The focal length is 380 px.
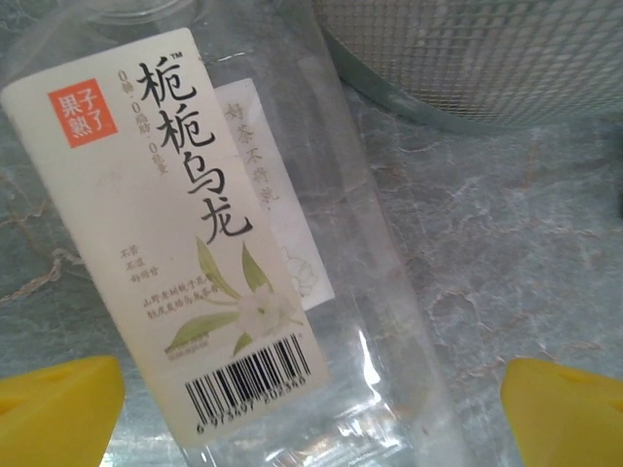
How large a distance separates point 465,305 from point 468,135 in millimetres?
70

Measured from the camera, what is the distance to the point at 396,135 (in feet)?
0.481

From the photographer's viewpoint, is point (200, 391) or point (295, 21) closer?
point (200, 391)

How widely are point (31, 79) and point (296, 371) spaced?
77 millimetres

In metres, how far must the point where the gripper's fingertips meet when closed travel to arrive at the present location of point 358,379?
0.058

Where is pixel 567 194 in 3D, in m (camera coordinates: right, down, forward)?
(0.121, -0.019, 0.176)

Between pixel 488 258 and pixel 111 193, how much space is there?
0.147 m

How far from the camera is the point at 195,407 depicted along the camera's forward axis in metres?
0.079

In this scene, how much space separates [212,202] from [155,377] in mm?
38

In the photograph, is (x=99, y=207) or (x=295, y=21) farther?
(x=295, y=21)

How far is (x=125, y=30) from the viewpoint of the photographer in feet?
0.379

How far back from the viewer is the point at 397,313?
0.488 ft

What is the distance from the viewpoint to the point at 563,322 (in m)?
0.178

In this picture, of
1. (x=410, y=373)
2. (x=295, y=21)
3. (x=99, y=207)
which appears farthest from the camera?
(x=410, y=373)

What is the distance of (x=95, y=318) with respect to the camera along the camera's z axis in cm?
11.6

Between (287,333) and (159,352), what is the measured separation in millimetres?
26

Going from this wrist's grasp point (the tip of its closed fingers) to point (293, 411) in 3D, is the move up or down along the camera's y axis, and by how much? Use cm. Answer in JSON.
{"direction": "down", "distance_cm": 2.9}

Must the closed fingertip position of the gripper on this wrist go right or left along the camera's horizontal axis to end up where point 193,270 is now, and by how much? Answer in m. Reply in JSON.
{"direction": "left", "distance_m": 0.024}

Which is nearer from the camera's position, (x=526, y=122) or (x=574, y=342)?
(x=526, y=122)

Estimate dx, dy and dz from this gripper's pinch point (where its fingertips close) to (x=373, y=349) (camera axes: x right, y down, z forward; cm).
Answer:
(2.4, 0.9, 5.2)

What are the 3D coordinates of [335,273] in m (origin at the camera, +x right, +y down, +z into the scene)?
(0.010, 0.014, 0.140)

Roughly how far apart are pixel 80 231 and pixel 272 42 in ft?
0.295

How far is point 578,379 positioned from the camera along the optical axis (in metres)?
0.079

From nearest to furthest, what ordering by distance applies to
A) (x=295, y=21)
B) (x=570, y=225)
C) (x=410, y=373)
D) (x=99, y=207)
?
(x=99, y=207), (x=295, y=21), (x=410, y=373), (x=570, y=225)

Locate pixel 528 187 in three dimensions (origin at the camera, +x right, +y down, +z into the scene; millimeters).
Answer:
(98, -21, 168)

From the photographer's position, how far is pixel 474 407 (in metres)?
0.163

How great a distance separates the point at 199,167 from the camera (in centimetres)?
7.6
